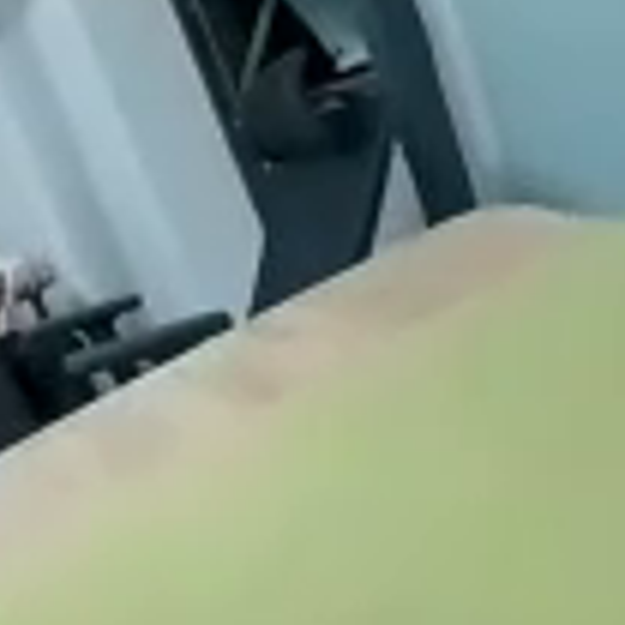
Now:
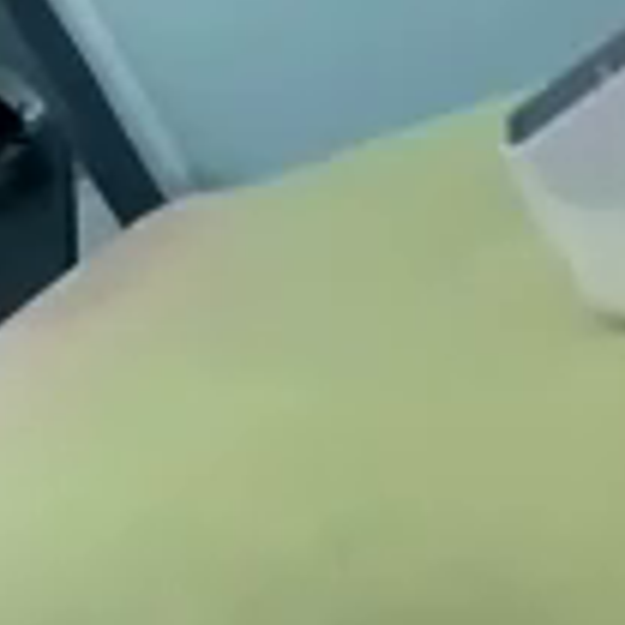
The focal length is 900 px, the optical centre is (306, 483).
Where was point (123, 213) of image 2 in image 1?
[432, 201]
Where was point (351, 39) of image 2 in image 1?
out of view
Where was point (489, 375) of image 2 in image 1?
out of view
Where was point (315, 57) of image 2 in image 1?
out of view
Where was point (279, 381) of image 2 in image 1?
out of view
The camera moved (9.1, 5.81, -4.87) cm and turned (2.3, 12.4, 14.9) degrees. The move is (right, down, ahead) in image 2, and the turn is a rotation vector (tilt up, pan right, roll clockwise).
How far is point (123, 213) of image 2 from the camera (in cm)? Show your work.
Match in image 1: (432, 201)
Lens distortion: too large to triangulate
Estimated depth: about 171.6 cm
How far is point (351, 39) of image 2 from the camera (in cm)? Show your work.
Match in image 1: out of view, so can't triangulate
Estimated depth: about 124.8 cm
